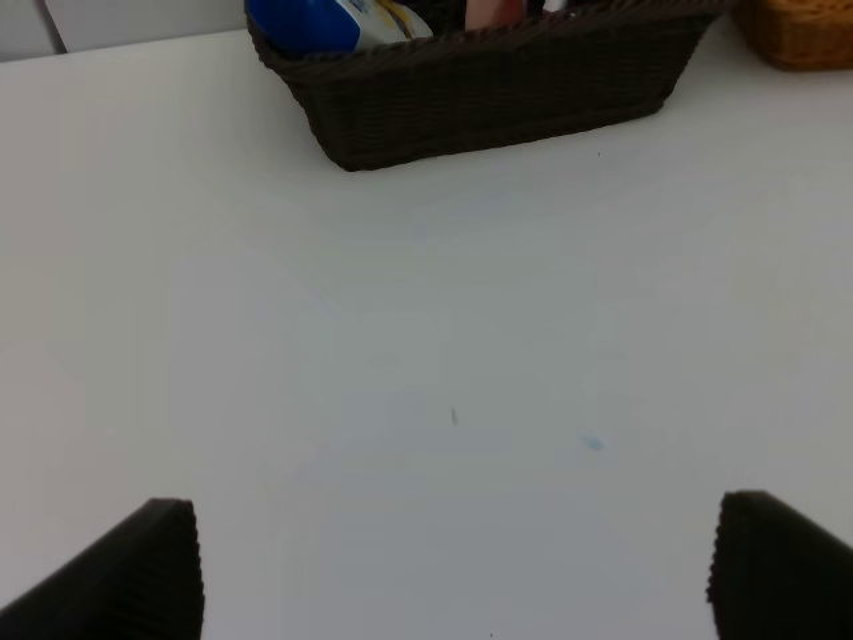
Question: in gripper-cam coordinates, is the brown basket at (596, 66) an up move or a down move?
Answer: Up

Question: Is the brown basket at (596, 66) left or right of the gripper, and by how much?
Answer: 0.098 m right

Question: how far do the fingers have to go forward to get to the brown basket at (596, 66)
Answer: 0.417 m

